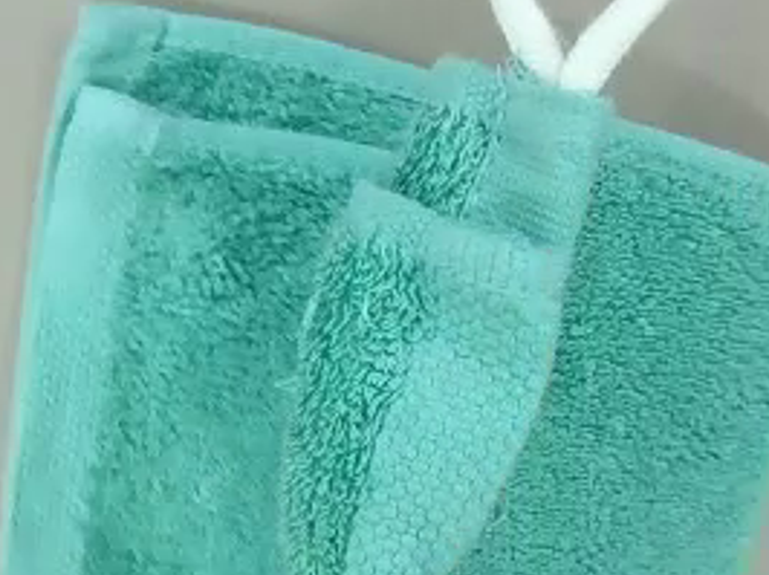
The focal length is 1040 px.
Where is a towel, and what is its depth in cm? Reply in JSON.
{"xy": [397, 339], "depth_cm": 12.4}
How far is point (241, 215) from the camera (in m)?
0.208
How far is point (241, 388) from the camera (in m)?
0.220
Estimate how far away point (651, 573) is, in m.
0.216
